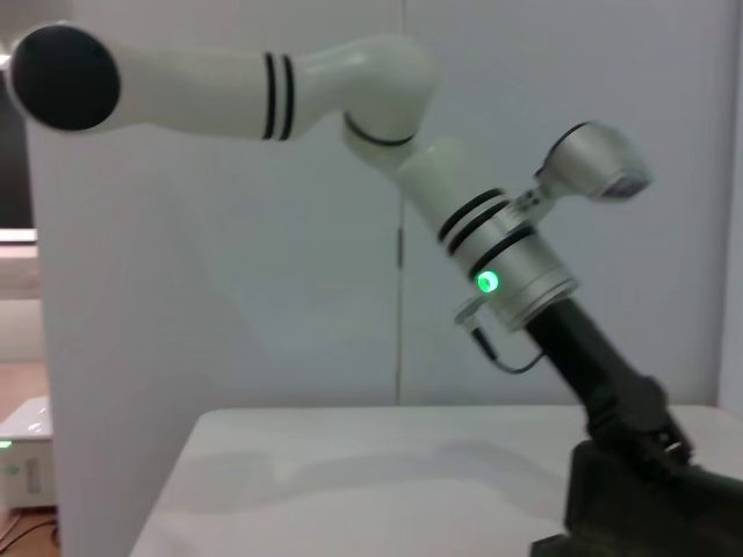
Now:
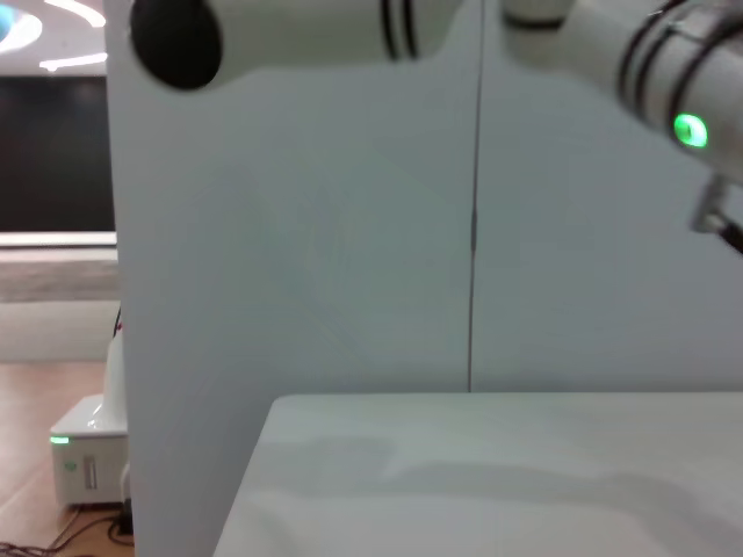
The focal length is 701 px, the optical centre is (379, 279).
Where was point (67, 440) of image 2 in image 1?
[10, 443]
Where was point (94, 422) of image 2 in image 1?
[36, 426]
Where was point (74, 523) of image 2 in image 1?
[17, 527]
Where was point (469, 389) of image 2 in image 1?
[397, 403]
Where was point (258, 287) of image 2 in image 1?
[185, 296]
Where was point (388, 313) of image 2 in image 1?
[317, 323]
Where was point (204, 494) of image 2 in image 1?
[131, 505]
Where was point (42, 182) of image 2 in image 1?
out of view
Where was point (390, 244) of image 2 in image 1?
[320, 254]
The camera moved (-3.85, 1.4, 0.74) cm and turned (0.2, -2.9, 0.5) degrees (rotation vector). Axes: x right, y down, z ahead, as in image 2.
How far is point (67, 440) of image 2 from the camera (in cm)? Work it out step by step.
Match in image 1: (10, 443)
Lens distortion: small
Corrected for the turn = (10, 443) rotated by (-0.2, 2.9, -0.5) degrees = (55, 444)
Disparity in x = 55 − 67 = -12 px
Pixels from centre = 55 − 379 = -324 px
Depth = (focal length × move right − pixels from centre × move ahead) / disparity = (701 × (-3.85) − (-324) × 0.74) / (-12) = (-2698.85 − (-239.76)) / (-12) = -2459.09 / (-12) = 204.9 cm
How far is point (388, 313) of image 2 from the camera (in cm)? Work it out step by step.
Match in image 1: (317, 323)
Lens distortion: small
Corrected for the turn = (317, 323) rotated by (-0.2, 2.9, -0.5) degrees = (353, 326)
Disparity in x = 353 − 388 = -35 px
Pixels from centre = 353 − 379 = -26 px
Depth = (focal length × move right − pixels from centre × move ahead) / disparity = (701 × (-3.85) − (-26) × 0.74) / (-35) = (-2698.85 − (-19.24)) / (-35) = -2679.61 / (-35) = 76.6 cm
